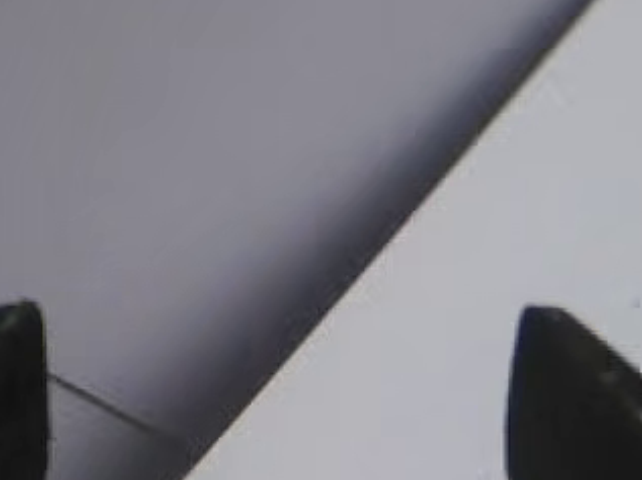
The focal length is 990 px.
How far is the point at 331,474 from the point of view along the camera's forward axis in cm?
41.6

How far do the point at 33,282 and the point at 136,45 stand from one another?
13.6 centimetres

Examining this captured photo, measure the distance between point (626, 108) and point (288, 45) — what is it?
0.18 metres

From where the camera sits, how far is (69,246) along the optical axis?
512 millimetres

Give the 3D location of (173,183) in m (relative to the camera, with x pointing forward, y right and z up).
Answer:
(0.524, -0.078, 0.030)

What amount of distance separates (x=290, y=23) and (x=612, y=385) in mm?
436

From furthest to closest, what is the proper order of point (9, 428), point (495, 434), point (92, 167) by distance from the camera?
point (92, 167)
point (495, 434)
point (9, 428)

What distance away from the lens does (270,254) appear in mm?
582

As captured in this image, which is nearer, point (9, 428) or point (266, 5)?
point (9, 428)

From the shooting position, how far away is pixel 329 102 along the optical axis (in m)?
0.55

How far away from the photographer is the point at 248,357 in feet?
1.95

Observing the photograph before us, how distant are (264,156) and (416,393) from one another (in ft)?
0.60

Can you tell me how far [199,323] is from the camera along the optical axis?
0.58 metres

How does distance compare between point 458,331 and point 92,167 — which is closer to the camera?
point 458,331

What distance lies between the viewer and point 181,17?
1.577 feet

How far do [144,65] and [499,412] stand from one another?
23.3cm

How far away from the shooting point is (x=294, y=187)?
567mm

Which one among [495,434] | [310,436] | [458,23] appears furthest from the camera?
[458,23]

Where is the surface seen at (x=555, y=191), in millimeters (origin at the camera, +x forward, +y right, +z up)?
(416, 96, 20)

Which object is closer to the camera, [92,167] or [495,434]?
[495,434]

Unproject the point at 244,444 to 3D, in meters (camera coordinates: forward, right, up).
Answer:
(0.441, -0.034, -0.087)

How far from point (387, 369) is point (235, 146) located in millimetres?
168

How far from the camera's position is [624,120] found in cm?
41.4
